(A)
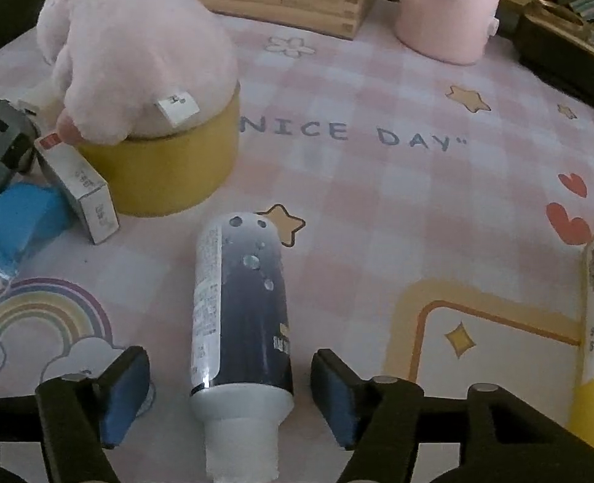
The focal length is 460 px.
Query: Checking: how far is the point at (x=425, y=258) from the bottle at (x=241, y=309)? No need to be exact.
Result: About 110 mm.
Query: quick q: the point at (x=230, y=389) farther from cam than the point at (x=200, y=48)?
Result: No.
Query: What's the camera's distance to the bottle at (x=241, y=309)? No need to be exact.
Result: About 132 mm.
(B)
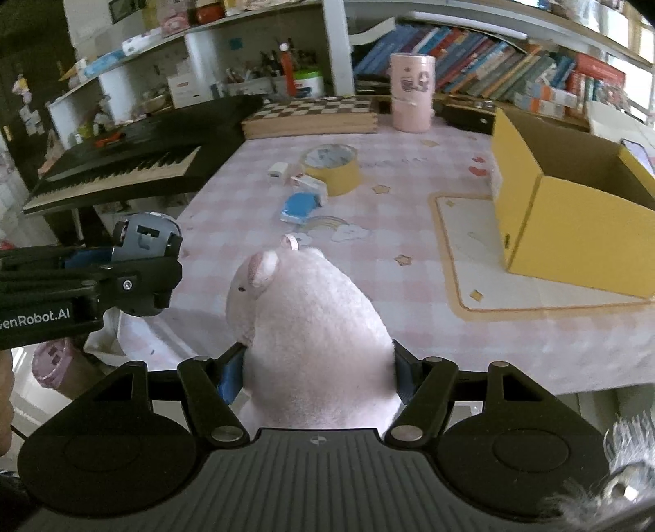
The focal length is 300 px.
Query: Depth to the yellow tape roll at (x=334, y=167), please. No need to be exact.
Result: About 379 mm.
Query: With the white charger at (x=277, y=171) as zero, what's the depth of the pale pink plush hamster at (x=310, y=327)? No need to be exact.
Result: About -331 mm.
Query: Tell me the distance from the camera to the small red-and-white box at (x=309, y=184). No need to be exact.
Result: About 382 mm.
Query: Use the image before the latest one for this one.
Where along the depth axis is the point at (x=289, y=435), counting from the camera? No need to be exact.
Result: About 150 mm.
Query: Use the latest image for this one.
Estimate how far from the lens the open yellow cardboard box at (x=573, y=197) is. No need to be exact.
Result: About 189 mm.
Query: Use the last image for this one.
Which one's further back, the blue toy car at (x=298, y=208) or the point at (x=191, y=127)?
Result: The point at (x=191, y=127).
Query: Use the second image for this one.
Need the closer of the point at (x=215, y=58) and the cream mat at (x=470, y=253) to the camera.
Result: The cream mat at (x=470, y=253).
